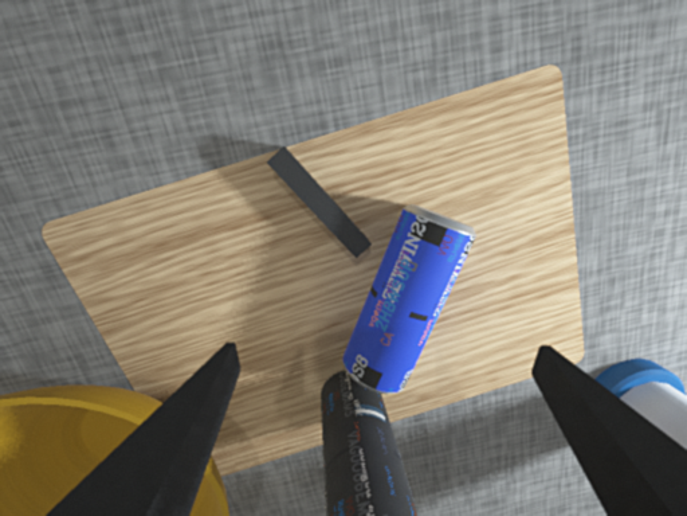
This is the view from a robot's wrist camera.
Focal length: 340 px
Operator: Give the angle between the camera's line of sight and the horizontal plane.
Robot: 72°
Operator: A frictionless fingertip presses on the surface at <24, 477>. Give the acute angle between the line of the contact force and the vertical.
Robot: 48°
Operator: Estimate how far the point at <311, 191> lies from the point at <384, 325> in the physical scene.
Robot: 10cm
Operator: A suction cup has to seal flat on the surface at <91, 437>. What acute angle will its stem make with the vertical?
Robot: 0°
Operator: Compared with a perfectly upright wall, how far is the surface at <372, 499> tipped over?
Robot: 0°
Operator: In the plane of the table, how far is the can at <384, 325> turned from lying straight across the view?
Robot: 70°
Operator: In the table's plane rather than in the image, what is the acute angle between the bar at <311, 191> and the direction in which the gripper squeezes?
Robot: 49°
